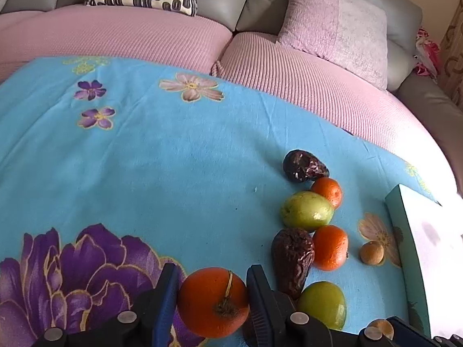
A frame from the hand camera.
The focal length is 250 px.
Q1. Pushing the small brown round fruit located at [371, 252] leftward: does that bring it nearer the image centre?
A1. yes

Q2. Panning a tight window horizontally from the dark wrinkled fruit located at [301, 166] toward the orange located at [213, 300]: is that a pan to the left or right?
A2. left

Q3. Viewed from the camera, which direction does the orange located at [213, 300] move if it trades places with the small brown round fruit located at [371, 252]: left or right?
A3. right

